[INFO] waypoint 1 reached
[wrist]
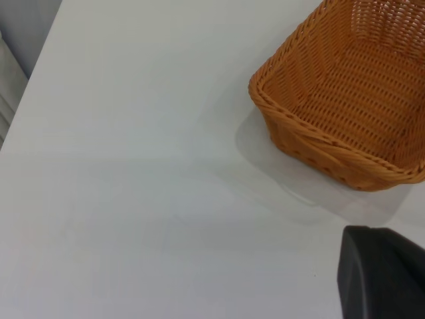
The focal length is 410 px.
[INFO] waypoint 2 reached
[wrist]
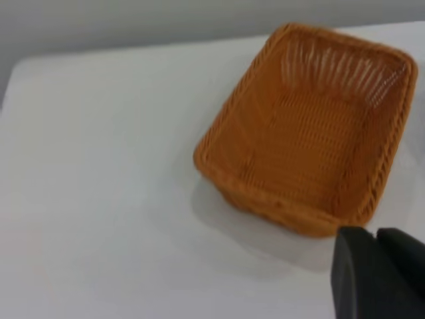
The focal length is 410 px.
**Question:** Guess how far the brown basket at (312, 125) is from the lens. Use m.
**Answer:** The camera is 0.621 metres from the brown basket at (312, 125).

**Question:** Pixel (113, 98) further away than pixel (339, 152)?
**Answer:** yes

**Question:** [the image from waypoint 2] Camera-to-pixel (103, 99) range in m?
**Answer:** Somewhere near 0.695 metres.

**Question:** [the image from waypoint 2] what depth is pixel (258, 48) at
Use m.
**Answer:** It's roughly 0.724 metres from the lens.

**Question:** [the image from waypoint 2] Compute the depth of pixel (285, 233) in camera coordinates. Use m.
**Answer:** Looks like 0.539 metres.

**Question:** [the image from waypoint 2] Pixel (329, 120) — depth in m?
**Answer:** Around 0.624 metres.

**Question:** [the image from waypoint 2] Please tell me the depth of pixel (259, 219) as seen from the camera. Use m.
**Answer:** It's 0.553 metres away.

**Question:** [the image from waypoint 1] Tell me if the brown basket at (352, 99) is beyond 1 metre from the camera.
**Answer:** no

